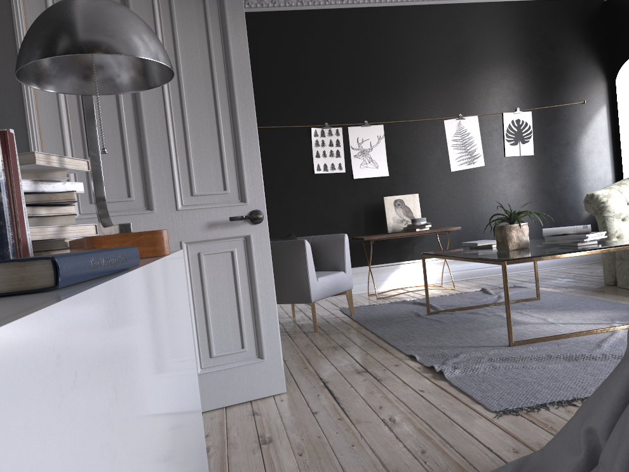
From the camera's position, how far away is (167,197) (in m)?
2.86

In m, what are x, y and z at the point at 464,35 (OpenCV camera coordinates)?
(1.91, -2.57, 7.27)

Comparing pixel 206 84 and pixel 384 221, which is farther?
pixel 384 221

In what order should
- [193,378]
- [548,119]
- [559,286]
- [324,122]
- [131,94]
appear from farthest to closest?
[548,119] > [324,122] > [559,286] > [131,94] > [193,378]

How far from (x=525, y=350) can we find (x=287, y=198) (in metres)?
3.98

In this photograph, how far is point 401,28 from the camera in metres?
7.13

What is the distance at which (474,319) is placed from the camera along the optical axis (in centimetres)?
457

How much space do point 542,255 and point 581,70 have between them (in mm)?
5019

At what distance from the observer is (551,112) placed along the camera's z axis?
24.6 ft

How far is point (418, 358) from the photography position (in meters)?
3.51

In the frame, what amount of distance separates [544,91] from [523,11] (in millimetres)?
1061

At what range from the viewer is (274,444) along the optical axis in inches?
93.9

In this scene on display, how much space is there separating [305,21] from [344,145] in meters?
1.57

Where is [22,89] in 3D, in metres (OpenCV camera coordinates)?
(-1.27, -0.64, 2.47)

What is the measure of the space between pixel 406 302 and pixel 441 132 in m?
2.57

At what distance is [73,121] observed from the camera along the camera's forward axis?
2.71m

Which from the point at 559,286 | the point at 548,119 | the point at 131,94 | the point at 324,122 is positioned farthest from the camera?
the point at 548,119

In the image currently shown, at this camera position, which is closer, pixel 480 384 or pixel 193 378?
pixel 193 378

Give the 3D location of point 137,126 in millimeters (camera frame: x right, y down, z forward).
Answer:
(-884, -549, 2829)

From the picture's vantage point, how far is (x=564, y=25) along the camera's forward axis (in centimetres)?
751

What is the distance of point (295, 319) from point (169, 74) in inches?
174

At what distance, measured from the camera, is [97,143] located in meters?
1.40

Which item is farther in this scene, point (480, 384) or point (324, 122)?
point (324, 122)
